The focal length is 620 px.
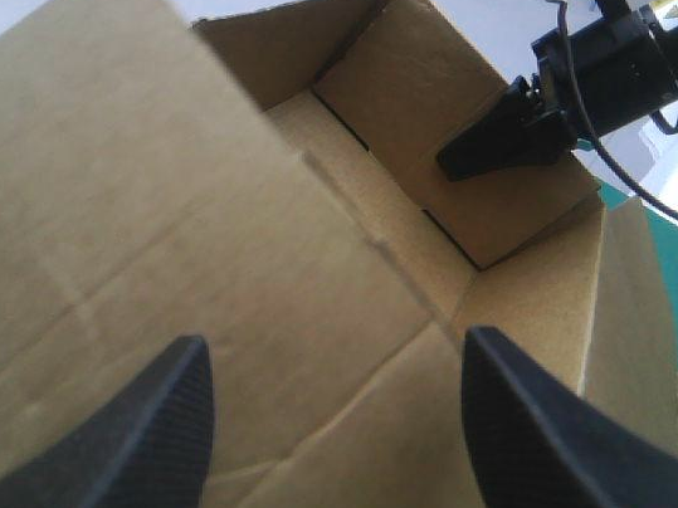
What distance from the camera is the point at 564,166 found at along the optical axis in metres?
0.355

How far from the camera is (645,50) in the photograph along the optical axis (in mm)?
318

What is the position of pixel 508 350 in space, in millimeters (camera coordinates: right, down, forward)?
(28, 16, 106)

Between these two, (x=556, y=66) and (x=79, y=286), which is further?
(x=556, y=66)

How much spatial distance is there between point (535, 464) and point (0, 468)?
3.83 inches

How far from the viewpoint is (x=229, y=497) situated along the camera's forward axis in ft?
0.412

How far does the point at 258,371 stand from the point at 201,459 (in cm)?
2.4

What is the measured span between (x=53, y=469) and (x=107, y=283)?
60 millimetres

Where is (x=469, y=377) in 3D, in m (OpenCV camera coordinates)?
(0.023, 0.022, 0.114)

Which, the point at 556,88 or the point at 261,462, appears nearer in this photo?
the point at 261,462

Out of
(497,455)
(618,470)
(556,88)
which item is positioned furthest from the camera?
(556,88)

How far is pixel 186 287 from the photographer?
13.3cm

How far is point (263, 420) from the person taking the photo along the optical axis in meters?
0.130

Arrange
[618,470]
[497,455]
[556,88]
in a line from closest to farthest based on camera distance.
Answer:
[618,470] < [497,455] < [556,88]

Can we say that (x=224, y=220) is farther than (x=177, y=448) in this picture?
Yes

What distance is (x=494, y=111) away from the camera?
0.352m

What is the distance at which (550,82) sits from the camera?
13.26 inches

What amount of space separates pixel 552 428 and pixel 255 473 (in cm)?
6.6

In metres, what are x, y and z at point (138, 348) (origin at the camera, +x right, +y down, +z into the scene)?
(-0.041, 0.019, 0.129)

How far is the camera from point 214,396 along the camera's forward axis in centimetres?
12.9

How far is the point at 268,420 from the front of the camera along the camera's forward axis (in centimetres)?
13.0

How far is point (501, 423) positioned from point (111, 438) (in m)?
0.057

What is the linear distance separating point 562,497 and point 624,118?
1.013 feet
